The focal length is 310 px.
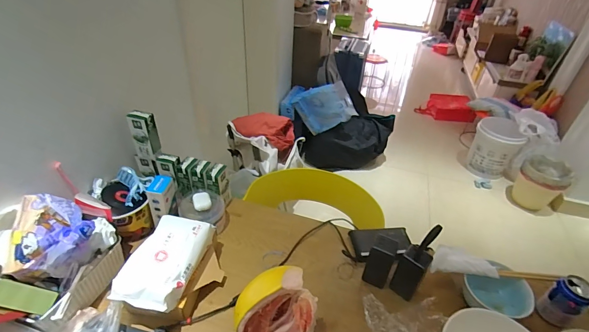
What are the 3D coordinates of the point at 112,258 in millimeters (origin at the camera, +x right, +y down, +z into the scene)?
(-410, 209, 707)

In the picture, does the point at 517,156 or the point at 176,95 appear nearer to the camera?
the point at 176,95

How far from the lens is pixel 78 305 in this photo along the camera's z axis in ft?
2.10

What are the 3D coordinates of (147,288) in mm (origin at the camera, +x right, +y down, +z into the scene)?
(-282, 234, 603)

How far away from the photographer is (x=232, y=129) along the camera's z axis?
143.0 centimetres

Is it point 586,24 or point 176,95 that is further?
point 586,24

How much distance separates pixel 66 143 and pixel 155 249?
32.3 cm

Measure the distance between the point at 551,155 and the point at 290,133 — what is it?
67.93 inches

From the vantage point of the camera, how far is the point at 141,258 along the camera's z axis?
63.6 cm

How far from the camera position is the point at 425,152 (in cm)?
261.8

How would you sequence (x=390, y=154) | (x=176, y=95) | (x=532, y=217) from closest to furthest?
(x=176, y=95)
(x=532, y=217)
(x=390, y=154)

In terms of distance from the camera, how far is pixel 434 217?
197.7cm

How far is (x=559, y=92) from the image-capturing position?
2.20 meters

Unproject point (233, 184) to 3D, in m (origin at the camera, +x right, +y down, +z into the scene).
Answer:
(-0.253, 0.077, 1.300)

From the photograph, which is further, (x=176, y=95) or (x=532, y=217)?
(x=532, y=217)

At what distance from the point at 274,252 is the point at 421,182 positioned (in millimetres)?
1624

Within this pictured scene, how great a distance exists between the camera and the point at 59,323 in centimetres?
58.1

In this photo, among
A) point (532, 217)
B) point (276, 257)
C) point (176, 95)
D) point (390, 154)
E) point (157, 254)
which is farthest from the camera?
point (390, 154)

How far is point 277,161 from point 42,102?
0.93 meters

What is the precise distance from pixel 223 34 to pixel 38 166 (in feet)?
4.52

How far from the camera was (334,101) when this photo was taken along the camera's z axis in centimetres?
204.0

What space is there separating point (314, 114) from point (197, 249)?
154.7 centimetres

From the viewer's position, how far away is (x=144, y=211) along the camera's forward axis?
78.4cm
